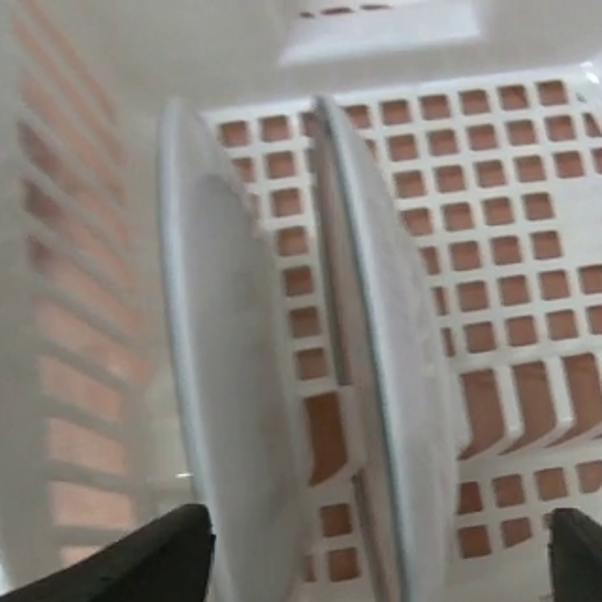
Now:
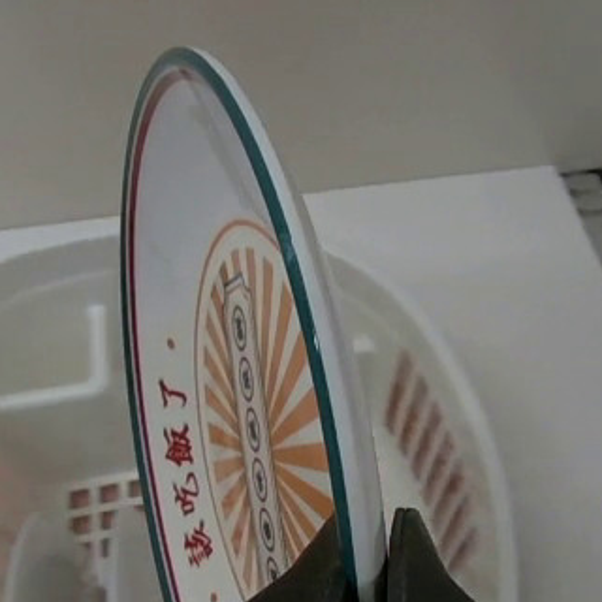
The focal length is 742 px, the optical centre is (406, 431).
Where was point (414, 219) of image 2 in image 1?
out of view
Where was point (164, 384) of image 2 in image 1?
out of view
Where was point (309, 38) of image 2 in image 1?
out of view
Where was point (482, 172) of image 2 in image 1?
out of view
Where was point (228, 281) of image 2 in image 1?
out of view
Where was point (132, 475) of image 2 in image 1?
[268, 115]
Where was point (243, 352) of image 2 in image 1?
out of view
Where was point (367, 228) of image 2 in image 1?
out of view
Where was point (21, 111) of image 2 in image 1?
out of view
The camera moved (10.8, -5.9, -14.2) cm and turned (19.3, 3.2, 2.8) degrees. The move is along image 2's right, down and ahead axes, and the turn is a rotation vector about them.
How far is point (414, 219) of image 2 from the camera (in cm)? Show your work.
Match in image 1: out of view, so can't triangulate
Depth ≈ 72.9 cm
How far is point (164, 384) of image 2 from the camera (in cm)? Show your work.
Match in image 1: out of view, so can't triangulate
Depth ≈ 24.9 cm
